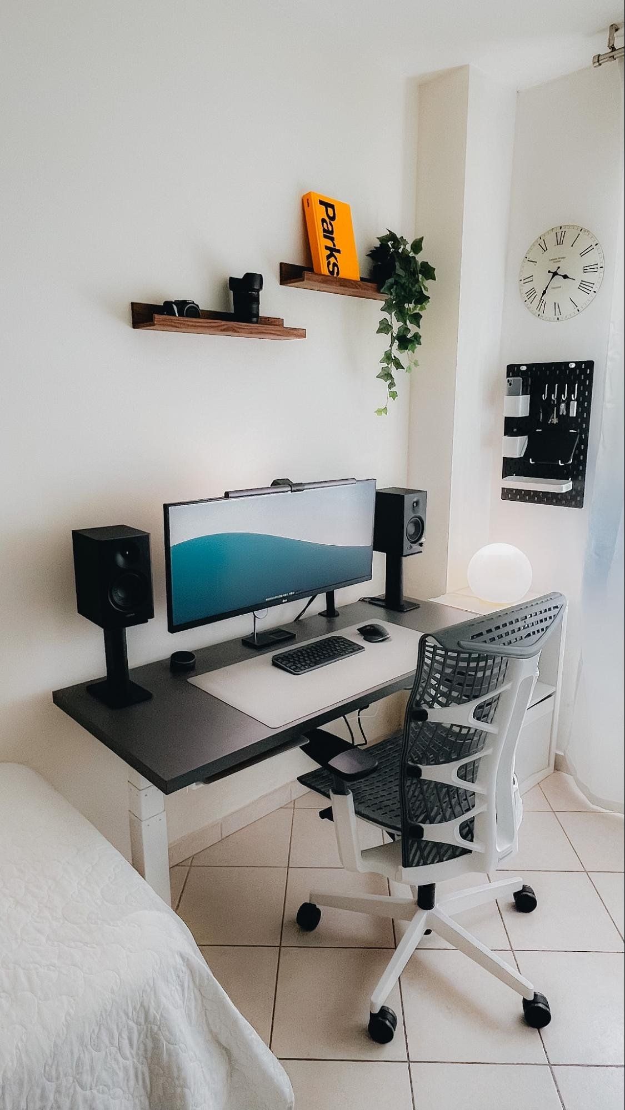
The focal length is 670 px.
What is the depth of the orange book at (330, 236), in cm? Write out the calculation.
Edges: (324, 195), (336, 278)
Actual size ~ 27.0 cm
Size in pixels = sqrt((336 - 324)**2 + (278 - 195)**2) = 84 px
Distance from the camera = focal length * actual size / size in pixels = 670 * 27.0 / 84 = 215.4 cm
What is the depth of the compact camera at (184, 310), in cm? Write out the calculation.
Edges: (163, 307), (200, 310)
Actual size ~ 10.0 cm
Size in pixels = sqrt((200 - 163)**2 + (310 - 307)**2) = 37 px
Distance from the camera = focal length * actual size / size in pixels = 670 * 10.0 / 37 = 181.1 cm
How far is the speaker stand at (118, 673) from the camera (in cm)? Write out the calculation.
Edges: (119, 628), (119, 709)
Actual size ~ 20.2 cm
Size in pixels = 709 - 628 = 81 px
Distance from the camera = focal length * actual size / size in pixels = 670 * 20.2 / 81 = 167.1 cm
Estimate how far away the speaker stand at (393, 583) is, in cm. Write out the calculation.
Edges: (390, 554), (390, 610)
Actual size ~ 20.4 cm
Size in pixels = 610 - 554 = 56 px
Distance from the camera = focal length * actual size / size in pixels = 670 * 20.4 / 56 = 244.1 cm
